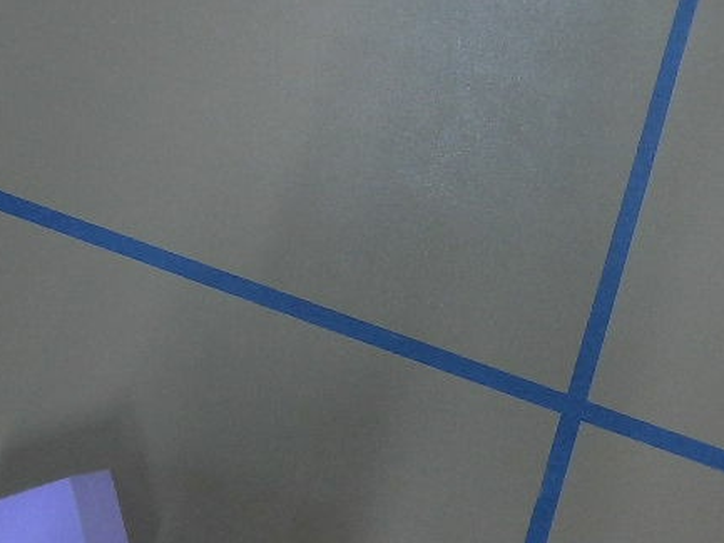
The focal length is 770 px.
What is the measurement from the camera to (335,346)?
1.289ft

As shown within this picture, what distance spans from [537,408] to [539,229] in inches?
3.60

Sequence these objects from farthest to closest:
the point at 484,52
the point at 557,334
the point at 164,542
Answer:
the point at 484,52 → the point at 557,334 → the point at 164,542

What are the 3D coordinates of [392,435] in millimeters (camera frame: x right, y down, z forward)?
(15, 80, 386)

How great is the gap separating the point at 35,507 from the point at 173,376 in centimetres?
9.1

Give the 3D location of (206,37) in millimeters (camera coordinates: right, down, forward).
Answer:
(-87, -131, 422)

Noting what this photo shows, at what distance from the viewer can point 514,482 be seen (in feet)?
1.26

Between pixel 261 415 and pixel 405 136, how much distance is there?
0.540ft

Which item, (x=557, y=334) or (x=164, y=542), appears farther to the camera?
(x=557, y=334)

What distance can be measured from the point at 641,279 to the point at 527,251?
6.0 cm

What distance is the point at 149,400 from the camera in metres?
0.39

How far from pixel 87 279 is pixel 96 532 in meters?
0.13

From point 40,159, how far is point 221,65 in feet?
0.36

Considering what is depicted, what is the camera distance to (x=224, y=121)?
41.3 centimetres

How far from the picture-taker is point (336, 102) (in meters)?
0.42

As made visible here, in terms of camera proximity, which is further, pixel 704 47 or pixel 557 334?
pixel 704 47

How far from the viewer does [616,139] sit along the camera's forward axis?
418 millimetres

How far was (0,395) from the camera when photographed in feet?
1.26

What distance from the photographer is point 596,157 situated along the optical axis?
16.37 inches

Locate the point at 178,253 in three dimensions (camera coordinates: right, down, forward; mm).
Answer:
(-96, -10, 399)

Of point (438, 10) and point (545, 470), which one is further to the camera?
point (438, 10)

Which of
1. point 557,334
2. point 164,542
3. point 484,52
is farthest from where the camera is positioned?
point 484,52

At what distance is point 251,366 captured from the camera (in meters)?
0.39
